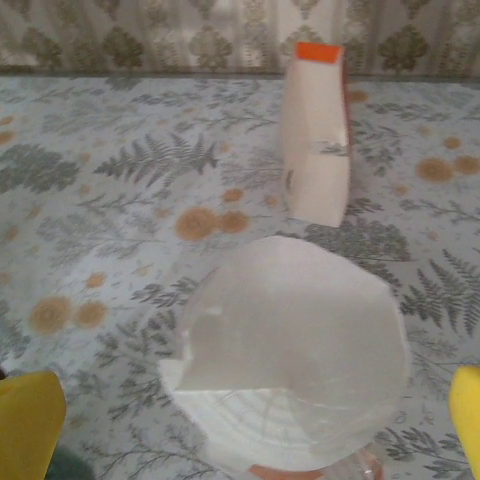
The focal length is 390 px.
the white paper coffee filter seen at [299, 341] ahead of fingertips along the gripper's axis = 0.10 metres
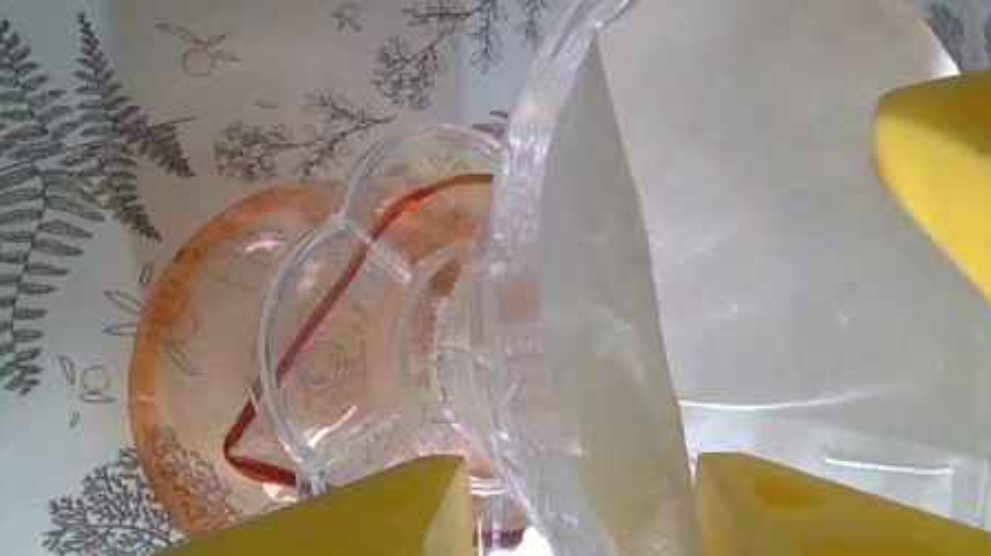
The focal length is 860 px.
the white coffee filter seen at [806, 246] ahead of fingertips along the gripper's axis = 0.06 metres
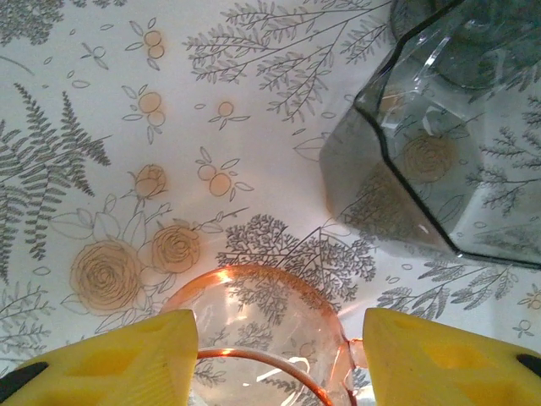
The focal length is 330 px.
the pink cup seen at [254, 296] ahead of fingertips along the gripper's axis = 0.07 metres
